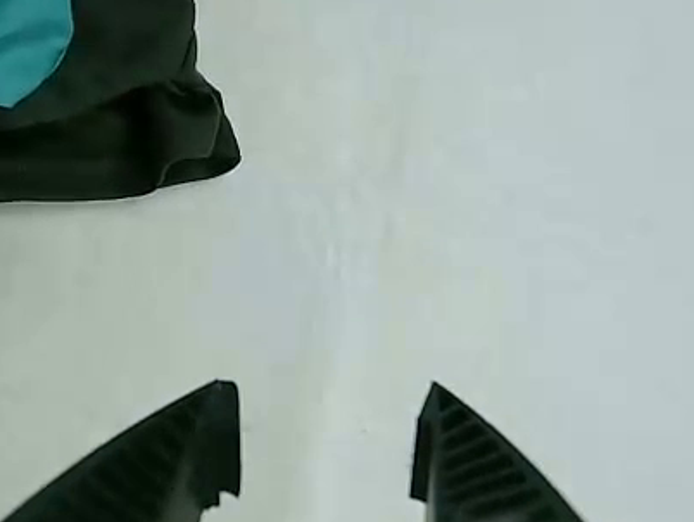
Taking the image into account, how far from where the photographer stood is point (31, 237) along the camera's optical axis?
26.5 centimetres

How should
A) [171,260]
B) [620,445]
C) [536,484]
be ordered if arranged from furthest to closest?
[620,445] → [171,260] → [536,484]

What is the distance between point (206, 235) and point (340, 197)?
57 millimetres

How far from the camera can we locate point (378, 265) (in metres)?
0.310

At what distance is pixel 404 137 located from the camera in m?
0.327

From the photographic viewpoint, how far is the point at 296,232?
0.300m

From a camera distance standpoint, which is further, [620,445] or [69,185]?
[620,445]

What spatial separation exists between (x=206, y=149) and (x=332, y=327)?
8.1 centimetres

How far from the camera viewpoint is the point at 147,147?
0.275 meters

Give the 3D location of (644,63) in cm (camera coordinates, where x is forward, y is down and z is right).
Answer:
(38.0, -9.2, 13.8)

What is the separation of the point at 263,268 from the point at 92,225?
64mm

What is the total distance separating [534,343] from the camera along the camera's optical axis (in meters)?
0.326

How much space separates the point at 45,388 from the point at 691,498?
0.264m

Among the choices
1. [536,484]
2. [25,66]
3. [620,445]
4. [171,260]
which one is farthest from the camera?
[620,445]

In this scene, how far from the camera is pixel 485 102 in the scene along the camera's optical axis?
1.131 feet

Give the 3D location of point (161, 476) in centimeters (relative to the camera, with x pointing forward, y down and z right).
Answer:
(10.5, 3.0, -2.6)

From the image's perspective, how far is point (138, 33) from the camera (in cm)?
26.4

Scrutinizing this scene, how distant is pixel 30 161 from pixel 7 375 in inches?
2.91

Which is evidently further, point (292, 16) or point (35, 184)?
point (292, 16)

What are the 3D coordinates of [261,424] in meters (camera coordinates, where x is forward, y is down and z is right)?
(0.278, 0.059, -0.031)

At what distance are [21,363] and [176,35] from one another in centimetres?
12.6

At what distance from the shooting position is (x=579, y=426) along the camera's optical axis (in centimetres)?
32.5

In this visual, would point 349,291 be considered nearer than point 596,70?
Yes
